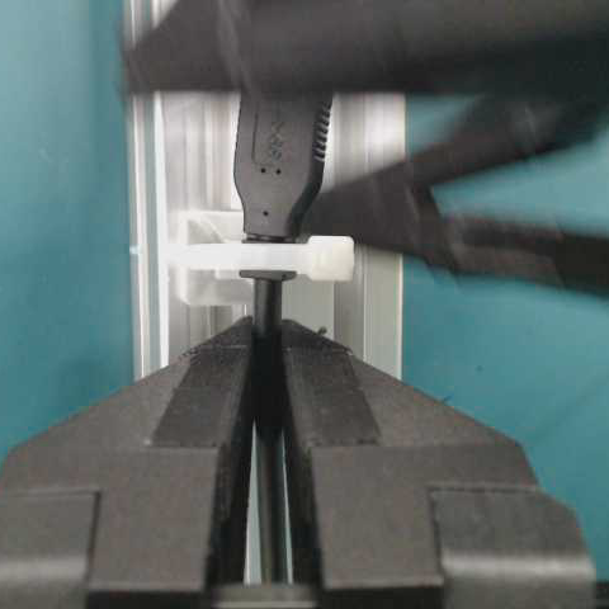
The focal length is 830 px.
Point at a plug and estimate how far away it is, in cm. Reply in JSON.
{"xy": [281, 157], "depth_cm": 15.1}
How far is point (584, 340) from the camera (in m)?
0.250
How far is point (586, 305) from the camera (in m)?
0.248
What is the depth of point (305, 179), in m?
0.151
